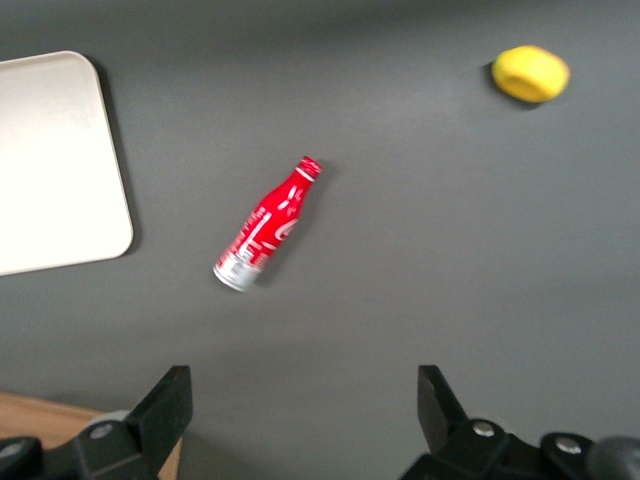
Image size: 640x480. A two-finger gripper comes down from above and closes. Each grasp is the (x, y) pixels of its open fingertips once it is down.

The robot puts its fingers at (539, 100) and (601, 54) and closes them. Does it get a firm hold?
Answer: No

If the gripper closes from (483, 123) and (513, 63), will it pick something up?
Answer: No

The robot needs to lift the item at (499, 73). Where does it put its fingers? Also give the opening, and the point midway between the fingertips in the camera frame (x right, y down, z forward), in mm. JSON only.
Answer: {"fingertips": [[512, 45], [540, 109]], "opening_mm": 84, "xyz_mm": [247, -199, 467]}

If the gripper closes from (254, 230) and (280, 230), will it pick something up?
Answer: No

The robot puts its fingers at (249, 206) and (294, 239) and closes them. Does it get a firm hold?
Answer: Yes

